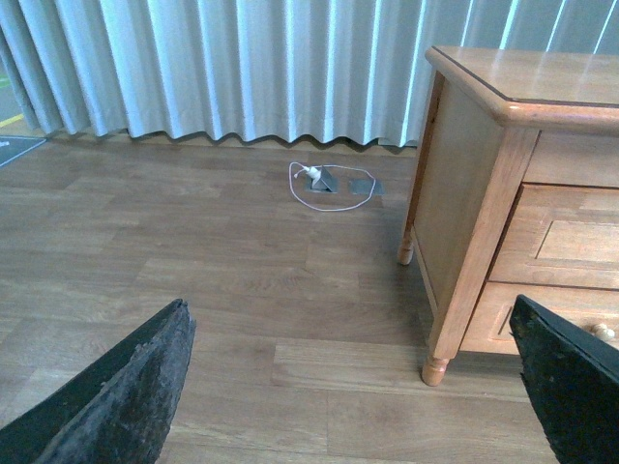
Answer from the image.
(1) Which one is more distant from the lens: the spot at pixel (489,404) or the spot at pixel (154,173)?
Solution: The spot at pixel (154,173).
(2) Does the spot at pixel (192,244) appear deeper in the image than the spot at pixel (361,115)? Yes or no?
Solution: No.
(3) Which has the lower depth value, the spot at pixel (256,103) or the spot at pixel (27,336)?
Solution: The spot at pixel (27,336).
